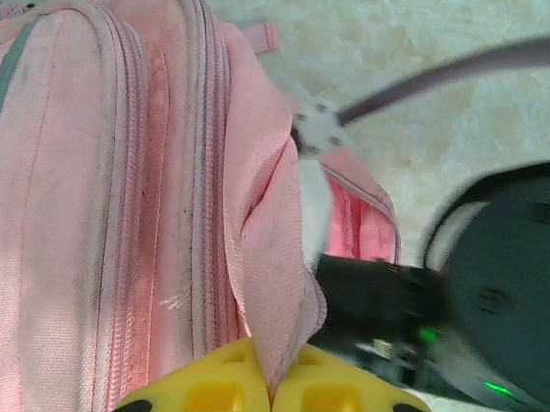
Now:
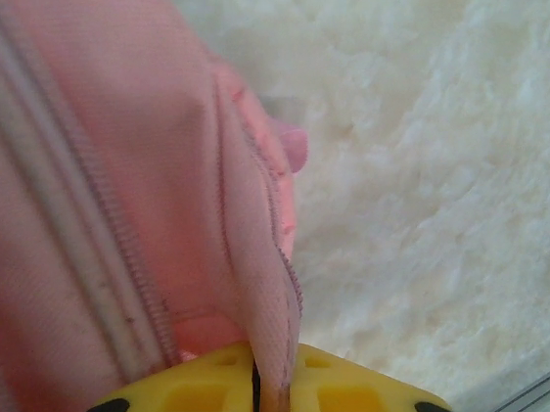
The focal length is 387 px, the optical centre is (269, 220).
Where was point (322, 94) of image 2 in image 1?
[392, 144]
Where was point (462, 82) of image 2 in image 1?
[477, 139]
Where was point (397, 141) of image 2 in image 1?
[440, 170]
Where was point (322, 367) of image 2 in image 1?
on the gripper
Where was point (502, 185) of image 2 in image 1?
hidden
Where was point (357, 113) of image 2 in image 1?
[413, 154]
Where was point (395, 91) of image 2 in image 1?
[434, 143]
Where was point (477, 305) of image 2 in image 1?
hidden
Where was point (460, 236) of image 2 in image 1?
hidden
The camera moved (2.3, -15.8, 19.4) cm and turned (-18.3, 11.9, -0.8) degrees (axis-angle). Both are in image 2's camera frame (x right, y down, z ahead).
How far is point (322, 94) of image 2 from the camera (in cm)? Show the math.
In image 1: (392, 144)
Lens distortion: small
Corrected for the turn = (392, 144) rotated by (18.3, -11.9, 0.8) degrees = (319, 10)
Disparity in y = 10 − 94 = -84 px
Pixels from centre = 10 − 220 = -210 px
Depth = (focal length × move down − pixels from centre × move ahead) ÷ disparity = (387 × (-15.8) − (-210) × 19.4) ÷ (-84) = (-6114.6 − (-4074)) ÷ (-84) = -2040.6 ÷ (-84) = 24.3 cm
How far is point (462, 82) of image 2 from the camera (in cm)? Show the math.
In image 1: (477, 139)
Lens distortion: small
Corrected for the turn = (477, 139) rotated by (18.3, -11.9, 0.8) degrees = (402, 12)
Disparity in y = 12 − 82 = -70 px
Pixels from centre = 12 − 220 = -208 px
Depth = (focal length × move down − pixels from centre × move ahead) ÷ disparity = (387 × (-15.8) − (-208) × 19.4) ÷ (-70) = (-6114.6 − (-4035.2)) ÷ (-70) = -2079.4 ÷ (-70) = 29.7 cm
